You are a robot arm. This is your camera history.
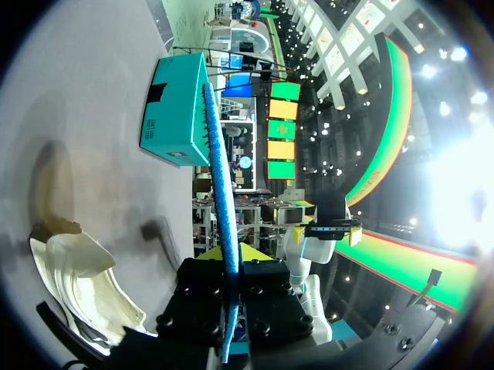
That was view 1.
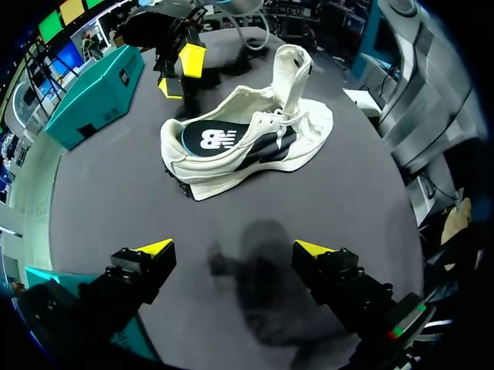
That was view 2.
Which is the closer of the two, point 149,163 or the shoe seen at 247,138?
shoe seen at 247,138
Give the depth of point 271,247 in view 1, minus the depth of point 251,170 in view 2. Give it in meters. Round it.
2.3
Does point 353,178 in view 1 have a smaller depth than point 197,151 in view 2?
no
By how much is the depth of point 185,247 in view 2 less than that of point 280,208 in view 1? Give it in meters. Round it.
2.2
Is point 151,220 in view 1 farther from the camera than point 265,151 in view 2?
yes
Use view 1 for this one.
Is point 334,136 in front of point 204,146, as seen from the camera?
no
